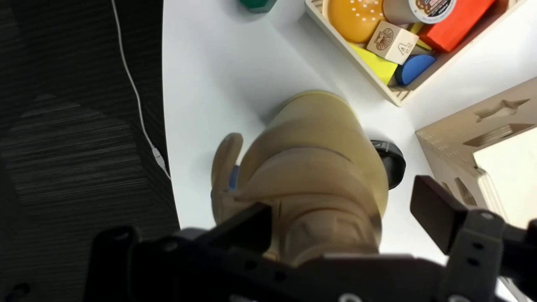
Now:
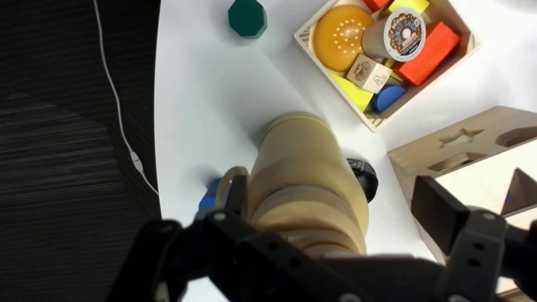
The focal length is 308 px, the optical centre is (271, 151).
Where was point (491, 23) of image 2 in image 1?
out of view
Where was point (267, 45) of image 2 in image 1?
[278, 17]
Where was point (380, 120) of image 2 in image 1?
[406, 92]
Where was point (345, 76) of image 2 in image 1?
[365, 47]
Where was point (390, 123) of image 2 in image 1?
[418, 95]
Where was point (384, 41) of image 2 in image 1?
[409, 1]
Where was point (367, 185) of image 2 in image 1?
[393, 166]
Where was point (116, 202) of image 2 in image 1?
[140, 198]
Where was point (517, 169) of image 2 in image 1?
out of view
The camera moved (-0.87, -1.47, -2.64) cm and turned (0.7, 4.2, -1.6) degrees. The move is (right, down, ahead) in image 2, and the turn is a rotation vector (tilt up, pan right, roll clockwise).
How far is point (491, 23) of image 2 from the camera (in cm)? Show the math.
Match in image 1: out of view, so can't triangulate
Estimated depth ≈ 33.9 cm
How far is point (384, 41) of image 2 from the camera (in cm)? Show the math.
Match in image 1: (409, 1)
Lens distortion: small
Without the rotation = (409, 1) rotated by (-0.7, -4.2, 1.6) degrees = (386, 13)
Shift in y = 13 − 41 = -28 px
Pixels from centre = 13 − 151 = -138 px
Depth = (focal length × move down − pixels from centre × move ahead) ÷ shift = (308 × (-1.47) − (-138) × (-2.64)) ÷ (-28) = (-452.76 − 364.32) ÷ (-28) = -817.08 ÷ (-28) = 29.2 cm
